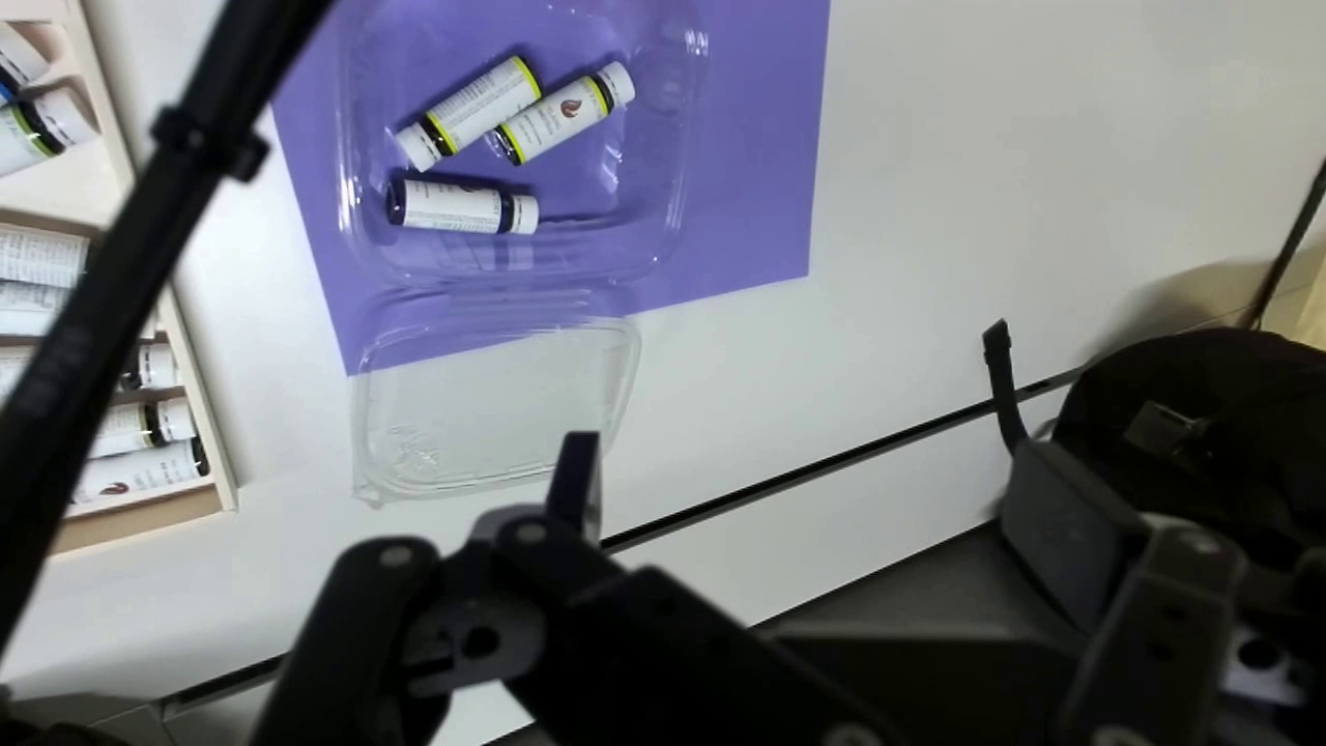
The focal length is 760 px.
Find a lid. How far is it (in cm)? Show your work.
Location: (494, 371)
Edge pixels: (354, 398), (627, 396)
Apparent span = sqrt((627 - 354)**2 + (398 - 396)**2) = 273 px
Actual span ~ 18.0 cm
Distance = focal length * actual span / apparent span = 760 * 18.0 / 273 = 50.1 cm
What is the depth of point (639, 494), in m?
0.589
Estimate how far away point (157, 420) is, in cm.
38.7
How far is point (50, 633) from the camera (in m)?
0.431
